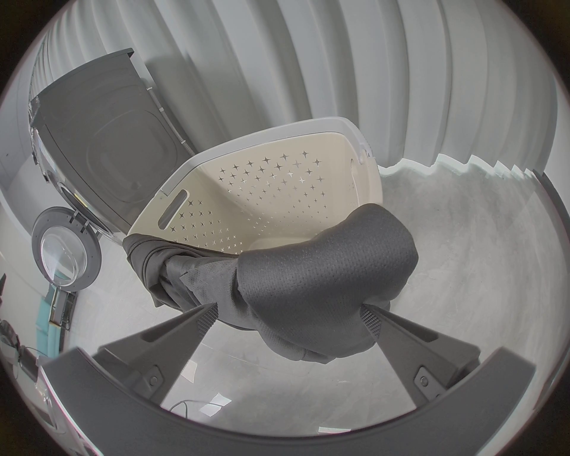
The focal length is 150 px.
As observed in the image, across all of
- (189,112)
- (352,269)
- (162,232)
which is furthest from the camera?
(189,112)

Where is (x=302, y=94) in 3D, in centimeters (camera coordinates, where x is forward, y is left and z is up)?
(45.3, -6.1, 48.8)

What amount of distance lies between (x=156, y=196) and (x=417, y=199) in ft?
2.587

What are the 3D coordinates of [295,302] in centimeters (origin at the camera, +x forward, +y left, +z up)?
(7.5, -0.5, -3.8)

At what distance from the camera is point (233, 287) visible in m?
0.103

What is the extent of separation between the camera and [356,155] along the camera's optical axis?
15.9cm

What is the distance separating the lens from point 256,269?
0.084 m

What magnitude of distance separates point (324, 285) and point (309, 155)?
258 millimetres

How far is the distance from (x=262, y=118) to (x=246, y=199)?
41.3 cm

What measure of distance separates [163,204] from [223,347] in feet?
1.377

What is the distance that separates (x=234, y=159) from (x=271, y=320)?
1.070ft

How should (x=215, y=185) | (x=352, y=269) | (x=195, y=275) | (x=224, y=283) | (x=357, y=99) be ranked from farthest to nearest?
1. (x=357, y=99)
2. (x=215, y=185)
3. (x=195, y=275)
4. (x=224, y=283)
5. (x=352, y=269)

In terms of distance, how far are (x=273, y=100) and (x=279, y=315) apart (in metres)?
0.645

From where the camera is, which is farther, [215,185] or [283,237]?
[283,237]

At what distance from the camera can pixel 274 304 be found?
0.249 ft

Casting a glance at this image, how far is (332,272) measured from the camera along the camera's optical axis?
6.8 cm

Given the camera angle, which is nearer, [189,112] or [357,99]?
[357,99]

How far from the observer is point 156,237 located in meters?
0.190

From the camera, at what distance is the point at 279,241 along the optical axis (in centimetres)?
51.6

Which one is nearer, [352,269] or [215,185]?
[352,269]

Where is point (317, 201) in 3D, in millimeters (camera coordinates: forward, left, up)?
(354, -75, 62)

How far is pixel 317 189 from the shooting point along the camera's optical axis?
0.328 metres

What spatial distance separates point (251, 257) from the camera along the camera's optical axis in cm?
9.1
